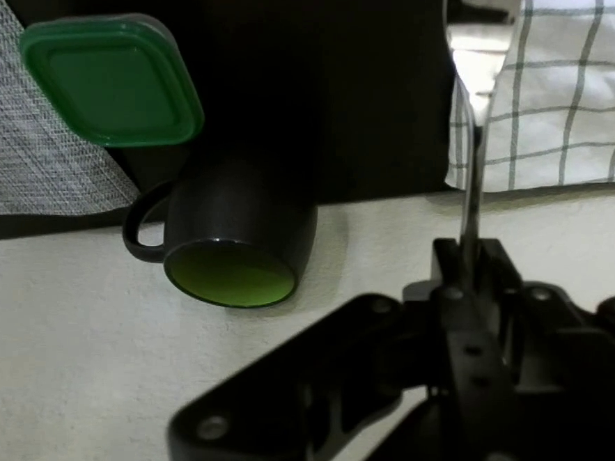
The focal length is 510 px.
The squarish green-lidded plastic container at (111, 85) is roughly 9 centimetres across.
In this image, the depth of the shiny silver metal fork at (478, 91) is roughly 16 centimetres.
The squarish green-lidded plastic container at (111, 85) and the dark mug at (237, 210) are 11 centimetres apart.
